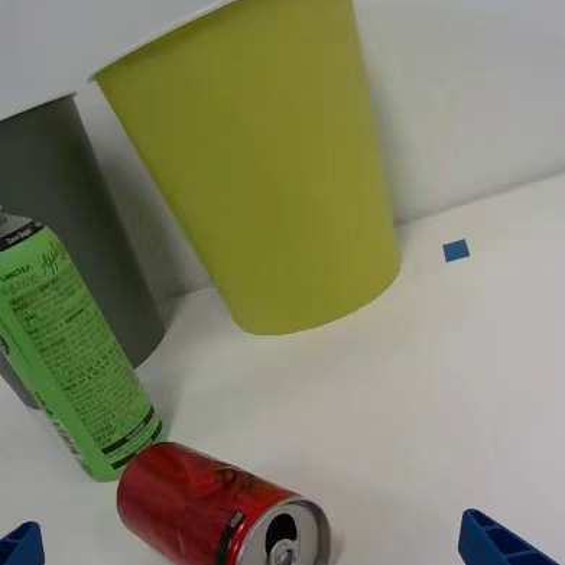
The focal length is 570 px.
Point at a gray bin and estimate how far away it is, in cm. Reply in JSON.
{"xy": [48, 162], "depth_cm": 43.4}
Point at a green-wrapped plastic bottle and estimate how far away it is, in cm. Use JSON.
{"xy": [22, 285], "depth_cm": 31.4}
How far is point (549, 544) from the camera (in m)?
0.22
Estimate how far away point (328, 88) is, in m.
0.38
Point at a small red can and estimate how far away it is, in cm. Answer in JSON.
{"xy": [265, 551], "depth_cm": 22.4}
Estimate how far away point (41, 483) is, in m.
0.41
